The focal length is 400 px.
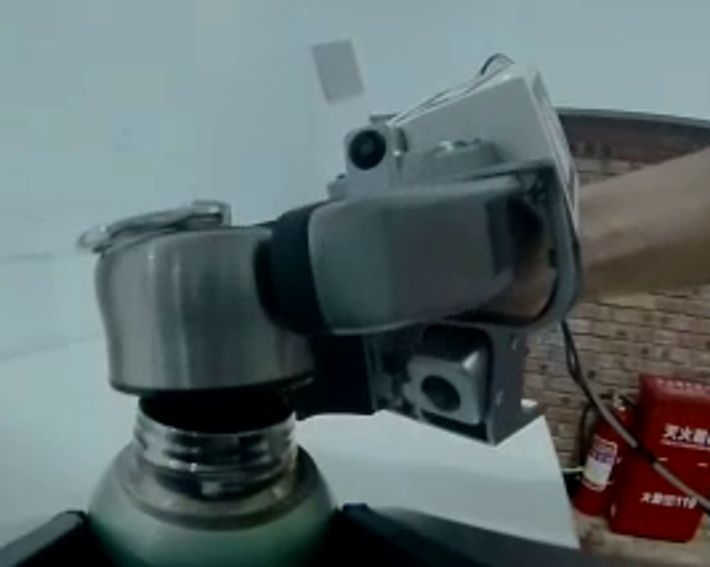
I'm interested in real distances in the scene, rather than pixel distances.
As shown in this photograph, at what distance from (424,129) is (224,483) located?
0.158 metres

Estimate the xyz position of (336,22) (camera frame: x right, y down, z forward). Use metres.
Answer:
(-0.012, -0.988, 1.446)

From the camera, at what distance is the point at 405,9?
4.681ft

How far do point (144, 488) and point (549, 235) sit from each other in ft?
0.497

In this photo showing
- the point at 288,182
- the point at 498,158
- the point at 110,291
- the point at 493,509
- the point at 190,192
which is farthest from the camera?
the point at 288,182

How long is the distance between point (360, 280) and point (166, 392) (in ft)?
0.158

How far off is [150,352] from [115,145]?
24.87 inches

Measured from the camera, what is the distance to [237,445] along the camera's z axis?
0.080m

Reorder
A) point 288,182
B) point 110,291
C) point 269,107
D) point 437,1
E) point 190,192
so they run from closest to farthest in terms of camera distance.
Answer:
point 110,291 → point 190,192 → point 269,107 → point 288,182 → point 437,1

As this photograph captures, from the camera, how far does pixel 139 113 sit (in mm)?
598

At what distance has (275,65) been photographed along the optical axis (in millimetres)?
1091

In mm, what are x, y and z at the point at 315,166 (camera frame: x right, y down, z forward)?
(-126, -412, 1417)

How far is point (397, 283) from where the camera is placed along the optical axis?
7.8 cm

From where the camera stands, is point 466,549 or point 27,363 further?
point 27,363

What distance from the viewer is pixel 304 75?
1.300 meters

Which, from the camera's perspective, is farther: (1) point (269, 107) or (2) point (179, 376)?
(1) point (269, 107)

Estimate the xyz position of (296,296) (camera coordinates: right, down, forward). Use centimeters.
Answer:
(-1.0, 0.2, 7.0)

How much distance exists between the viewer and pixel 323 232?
0.230 feet

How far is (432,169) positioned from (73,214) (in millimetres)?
529

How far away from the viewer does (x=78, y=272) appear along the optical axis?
0.491m

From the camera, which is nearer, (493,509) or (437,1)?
(493,509)

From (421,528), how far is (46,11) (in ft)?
2.267

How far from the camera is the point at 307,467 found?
0.098 meters
